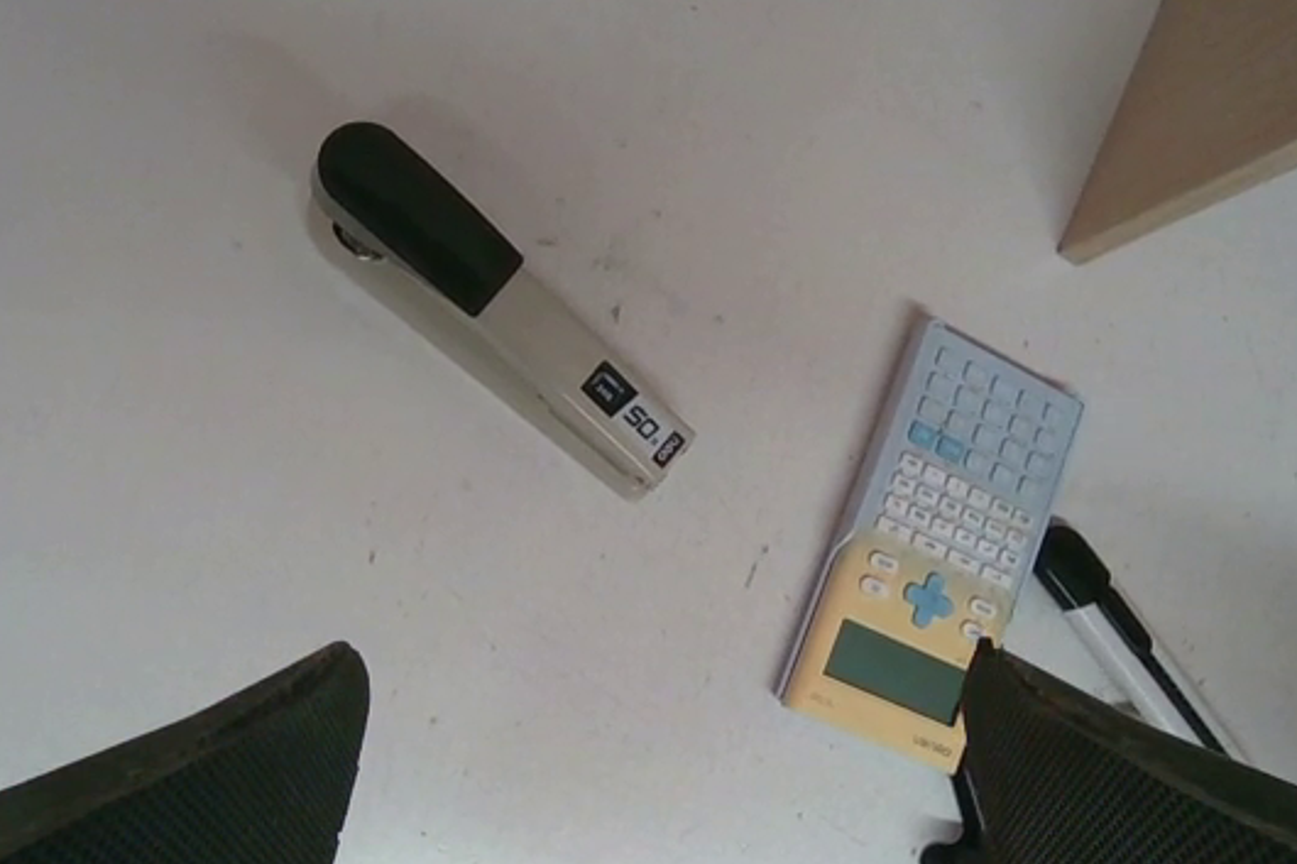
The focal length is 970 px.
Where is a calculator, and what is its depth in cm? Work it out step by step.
Location: (943, 527)
Edges: (864, 735), (1005, 359)
Apparent size = sqrt((1005 - 864)**2 + (735 - 359)**2) = 402 px
Actual size ~ 15.8 cm
Distance from the camera = focal length * actual size / apparent size = 970 * 15.8 / 402 = 38.1 cm
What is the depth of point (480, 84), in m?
0.343
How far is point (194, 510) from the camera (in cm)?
31.5
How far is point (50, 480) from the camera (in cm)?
30.4
